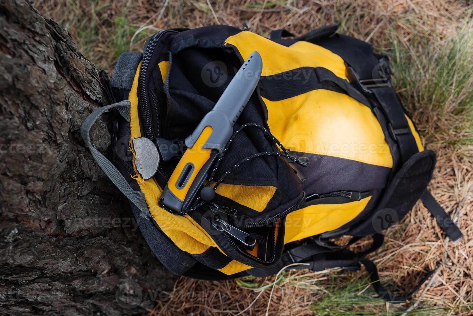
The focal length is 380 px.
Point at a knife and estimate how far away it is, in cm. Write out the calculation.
Position in the image: (210, 138)
Endpoints: (169, 210), (258, 54)
Span in pixels = √((258 - 169)² + (210 - 54)²) = 180 px
Physical span ≈ 22.8 cm
Distance from the camera = focal length · physical span / span in pixels = 380 · 22.8 / 180 = 48.1 cm
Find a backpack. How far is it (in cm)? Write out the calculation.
Position in the image: (271, 155)
Endpoints: (89, 115), (458, 229)
Span in pixels = √((458 - 89)² + (229 - 115)²) = 386 px
Physical span ≈ 55.2 cm
Distance from the camera = focal length · physical span / span in pixels = 380 · 55.2 / 386 = 54.3 cm
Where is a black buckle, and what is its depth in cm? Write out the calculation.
Position in the image: (366, 82)
Endpoints: (347, 76), (390, 86)
Span in pixels = √((390 - 347)² + (86 - 76)²) = 44 px
Physical span ≈ 7.6 cm
Distance from the camera = focal length · physical span / span in pixels = 380 · 7.6 / 44 = 65.6 cm
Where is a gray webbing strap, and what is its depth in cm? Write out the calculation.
Position in the image: (105, 161)
Endpoints: (96, 109), (143, 212)
Span in pixels = √((143 - 96)² + (212 - 109)²) = 113 px
Physical span ≈ 13.9 cm
Distance from the camera = focal length · physical span / span in pixels = 380 · 13.9 / 113 = 46.7 cm
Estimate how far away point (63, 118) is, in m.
0.42
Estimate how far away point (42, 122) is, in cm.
40.1
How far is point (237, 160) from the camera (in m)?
0.49
